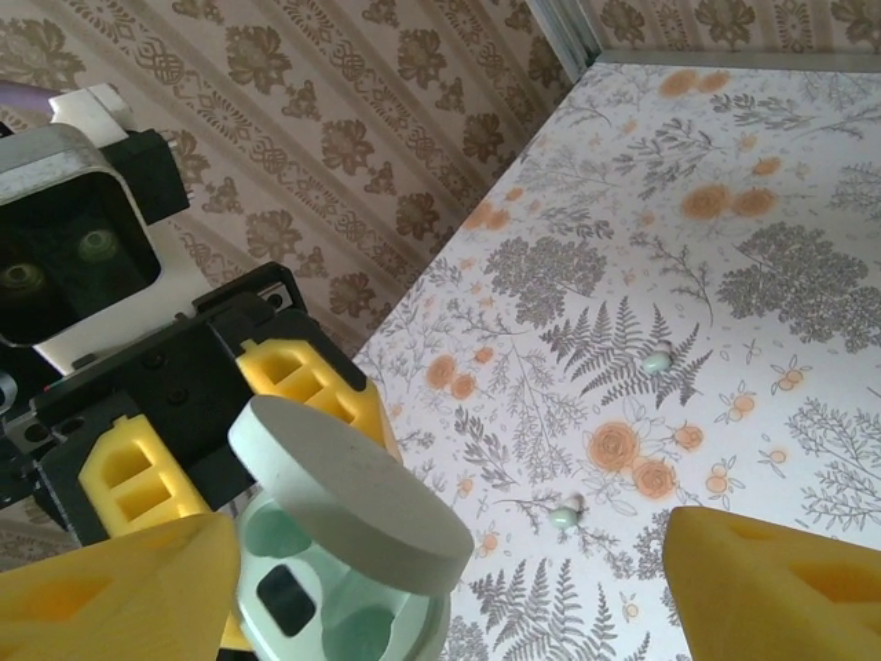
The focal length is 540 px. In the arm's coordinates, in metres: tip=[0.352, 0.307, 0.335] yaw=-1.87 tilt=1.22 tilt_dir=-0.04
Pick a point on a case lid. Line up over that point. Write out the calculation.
Case lid: at (355, 501)
Going straight down, the gripper lands: below the image
Offset right in the image: about -0.017 m
Offset up in the image: about 0.007 m
Image right, in the arm's axes = (cos(yaw), sin(yaw)) = (cos(-1.87), sin(-1.87)) = (-0.295, -0.956)
Image up, in the arm's axes = (-sin(yaw), cos(yaw)) = (0.956, -0.295)
Move = offset right * image right + offset up * image up = -0.017 * (-0.295, -0.956) + 0.007 * (0.956, -0.295) = (0.012, 0.014) m
Target = tip + move = (0.352, 0.307) + (0.012, 0.014) = (0.364, 0.321) m
Length of the move = sqrt(0.012^2 + 0.014^2) = 0.018 m
Lined up to begin with (within 0.02 m)? 0.018 < 0.02, so yes
